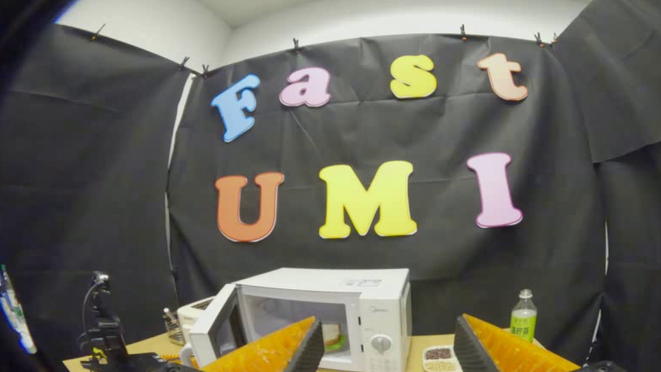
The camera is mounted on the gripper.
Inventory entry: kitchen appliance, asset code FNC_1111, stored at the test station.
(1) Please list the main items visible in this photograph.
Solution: Microwave, bottle, table, colourful letters, black curtains, gripper fingers
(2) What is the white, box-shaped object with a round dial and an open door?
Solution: It is a microwave oven.
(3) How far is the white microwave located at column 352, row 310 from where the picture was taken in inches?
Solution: 20.3
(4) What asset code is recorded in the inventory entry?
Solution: FNC_1111
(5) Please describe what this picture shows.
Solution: The picture shows a white appliance with its door open on a wooden table, with a bottle to its right, a gripper's orange fingers in the foreground, and colourful letters on a black backdrop behind.
